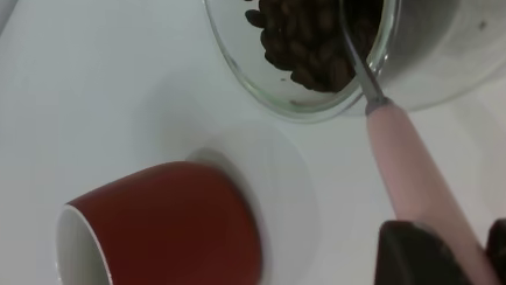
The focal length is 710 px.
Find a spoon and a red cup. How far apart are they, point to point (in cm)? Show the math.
Spoon: at (422, 200), depth ≈ 13.3 cm
Red cup: at (161, 244), depth ≈ 34.1 cm
Offset across the image ≈ 7.8 cm
Depth offset = 34.1 - 13.3 = 20.8 cm
Straight-line distance = sqrt(offset across the image^2 + depth offset^2) = sqrt(7.8^2 + 20.8^2) = 22.2 cm
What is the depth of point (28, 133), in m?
0.679
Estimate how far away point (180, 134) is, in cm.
42.8
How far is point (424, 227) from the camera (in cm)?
12.1
